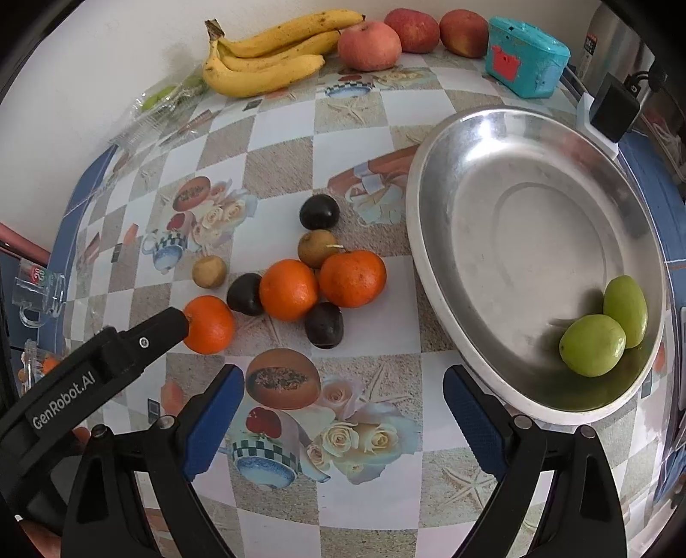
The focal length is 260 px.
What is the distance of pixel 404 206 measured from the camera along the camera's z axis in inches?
6.77

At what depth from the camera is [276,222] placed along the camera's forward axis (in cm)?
18.9

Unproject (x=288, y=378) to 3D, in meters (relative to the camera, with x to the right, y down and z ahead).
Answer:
(-0.034, 0.053, 0.160)

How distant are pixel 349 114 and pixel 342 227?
0.401 ft

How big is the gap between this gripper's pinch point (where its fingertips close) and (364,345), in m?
0.03

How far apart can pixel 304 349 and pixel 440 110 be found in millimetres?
236

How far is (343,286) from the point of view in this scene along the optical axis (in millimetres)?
134

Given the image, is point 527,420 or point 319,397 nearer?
point 527,420

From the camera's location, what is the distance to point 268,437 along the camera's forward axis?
15.1 cm

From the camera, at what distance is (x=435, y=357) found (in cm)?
14.6

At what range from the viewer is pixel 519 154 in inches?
6.34

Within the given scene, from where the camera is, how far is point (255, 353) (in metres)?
0.17

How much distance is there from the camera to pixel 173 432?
61 millimetres

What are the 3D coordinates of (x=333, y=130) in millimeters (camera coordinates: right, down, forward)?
(-8, -146, 200)

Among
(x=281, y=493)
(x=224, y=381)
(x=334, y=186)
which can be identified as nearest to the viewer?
(x=224, y=381)

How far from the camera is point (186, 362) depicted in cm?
17.7

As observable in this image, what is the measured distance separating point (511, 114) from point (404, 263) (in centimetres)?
16.1

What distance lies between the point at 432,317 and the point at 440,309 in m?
0.03

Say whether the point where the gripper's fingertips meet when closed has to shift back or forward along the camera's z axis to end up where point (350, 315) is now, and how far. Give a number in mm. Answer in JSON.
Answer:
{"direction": "forward", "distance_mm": 33}

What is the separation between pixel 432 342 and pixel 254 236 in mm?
147

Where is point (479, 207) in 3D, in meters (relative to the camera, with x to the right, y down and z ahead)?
(0.096, -0.062, 0.160)

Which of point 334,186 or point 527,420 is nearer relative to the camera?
point 527,420

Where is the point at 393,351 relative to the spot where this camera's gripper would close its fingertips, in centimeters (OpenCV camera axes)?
(3.0, -0.3, 2.2)

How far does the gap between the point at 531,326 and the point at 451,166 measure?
0.12m

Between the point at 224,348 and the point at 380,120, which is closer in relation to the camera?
the point at 224,348

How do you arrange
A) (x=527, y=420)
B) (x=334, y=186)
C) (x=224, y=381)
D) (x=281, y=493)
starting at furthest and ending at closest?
(x=334, y=186) → (x=281, y=493) → (x=224, y=381) → (x=527, y=420)

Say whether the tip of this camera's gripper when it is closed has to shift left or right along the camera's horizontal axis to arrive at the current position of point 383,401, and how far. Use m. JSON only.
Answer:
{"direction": "right", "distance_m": 0.023}
